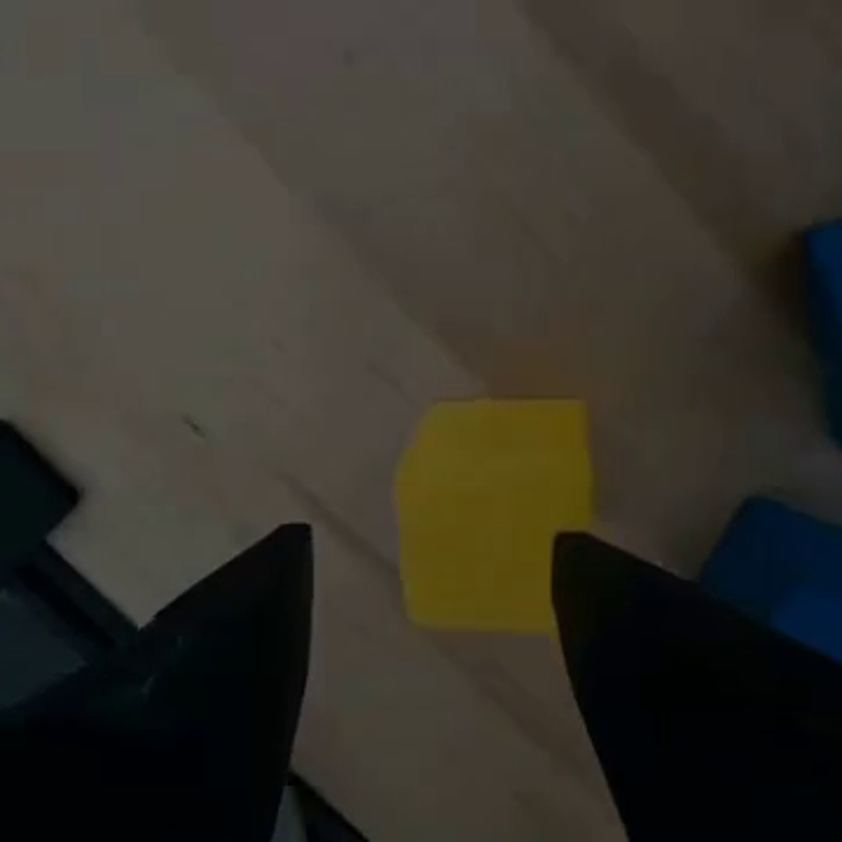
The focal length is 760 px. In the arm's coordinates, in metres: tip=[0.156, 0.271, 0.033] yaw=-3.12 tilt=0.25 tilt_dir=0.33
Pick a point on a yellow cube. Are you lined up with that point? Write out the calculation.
Yellow cube: pixel (492, 508)
Going straight down, the gripper lands at: (459, 504)
Offset right in the picture ≈ 0.005 m
Offset up in the picture ≈ 0.000 m
Picture right, in the arm's axes = (cos(yaw), sin(yaw)) = (cos(-3.12), sin(-3.12)) = (-1.000, -0.022)
Picture up, in the arm's axes = (-sin(yaw), cos(yaw)) = (0.022, -1.000)
Move = offset right × picture right + offset up × picture up = 0.005 × (-1.000, -0.022) + 0.000 × (0.022, -1.000) = (-0.005, 0.000) m
New position = tip + move = (0.156, 0.271) + (-0.005, 0.000) = (0.151, 0.271) m
Length of the move = √((-0.005)² + 0.000²) = 0.005 m
Lined up (within 0.02 m)? 0.005 < 0.02, so yes
